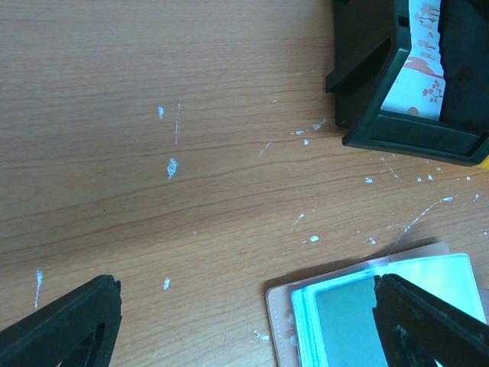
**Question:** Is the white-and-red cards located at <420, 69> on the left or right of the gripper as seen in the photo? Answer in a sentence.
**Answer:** Relative to my fingers, the white-and-red cards located at <420, 69> are on my right.

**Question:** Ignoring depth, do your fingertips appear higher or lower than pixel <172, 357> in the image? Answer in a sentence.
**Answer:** In the image, the fingertips appear higher than pixel <172, 357>.

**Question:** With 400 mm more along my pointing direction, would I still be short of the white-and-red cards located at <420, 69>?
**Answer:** no

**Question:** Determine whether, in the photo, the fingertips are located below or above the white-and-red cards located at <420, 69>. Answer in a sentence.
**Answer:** In the photo, the fingertips are below the white-and-red cards located at <420, 69>.

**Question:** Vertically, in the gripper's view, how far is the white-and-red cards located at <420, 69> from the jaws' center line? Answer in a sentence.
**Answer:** On the wrist cam picture, the white-and-red cards located at <420, 69> are away from where the fingers aim, vertically, by 55 mm up.

